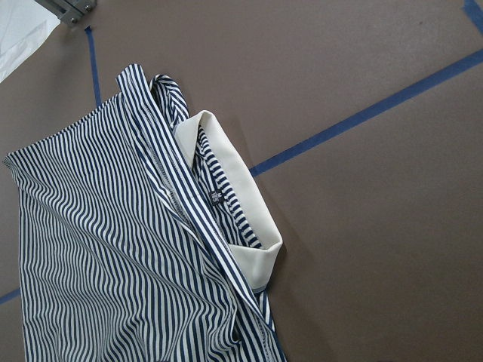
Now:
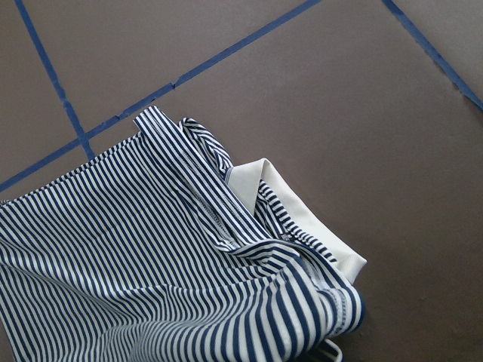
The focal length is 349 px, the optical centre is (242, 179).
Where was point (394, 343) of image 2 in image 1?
out of view
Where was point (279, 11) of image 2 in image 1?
[351, 107]
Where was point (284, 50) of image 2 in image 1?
[348, 169]
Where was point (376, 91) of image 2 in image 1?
out of view
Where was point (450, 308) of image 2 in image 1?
out of view
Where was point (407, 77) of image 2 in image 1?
out of view
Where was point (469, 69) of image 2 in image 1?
out of view
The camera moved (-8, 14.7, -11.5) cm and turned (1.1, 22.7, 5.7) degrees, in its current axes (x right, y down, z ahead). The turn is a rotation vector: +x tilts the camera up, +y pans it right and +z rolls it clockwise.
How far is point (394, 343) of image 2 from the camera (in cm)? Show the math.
In image 1: out of view, so can't triangulate
Depth by eye ≈ 32.1 cm
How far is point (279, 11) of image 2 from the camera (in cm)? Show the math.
In image 1: (351, 107)
Lens distortion: small
With the camera's turn undone = (351, 107) rotated by (-1.1, -22.7, -5.7) degrees = (202, 113)
Disparity in y = 113 - 11 = 102 px
Pixels from centre = 113 - 179 = -66 px
Depth = (focal length × move down - pixels from centre × move ahead) / disparity = (349 × 14.7 - (-66) × (-11.5)) / 102 = (5130.3 - 759) / 102 = 4371.3 / 102 = 42.9 cm
